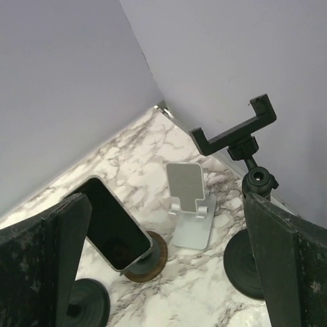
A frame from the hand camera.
The bare silver stand seen at column 191, row 197 sits 30.5 centimetres from the gripper's fingertips.
